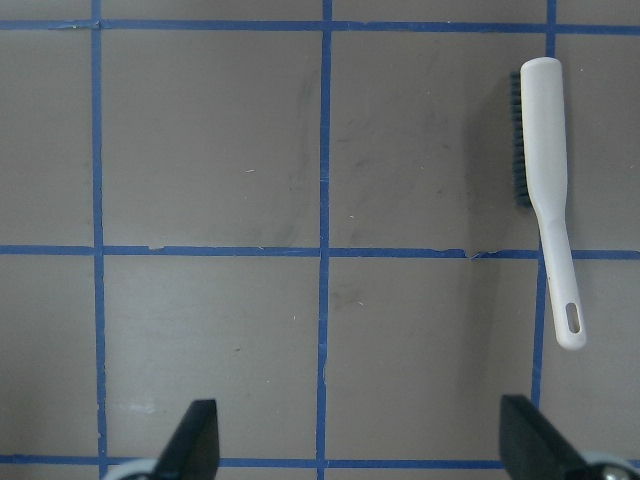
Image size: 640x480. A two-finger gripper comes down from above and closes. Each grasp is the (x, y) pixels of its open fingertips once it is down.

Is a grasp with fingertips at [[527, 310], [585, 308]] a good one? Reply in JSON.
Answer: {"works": false, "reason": "off_balance"}

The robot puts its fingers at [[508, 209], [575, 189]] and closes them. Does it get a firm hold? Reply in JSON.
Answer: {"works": true}

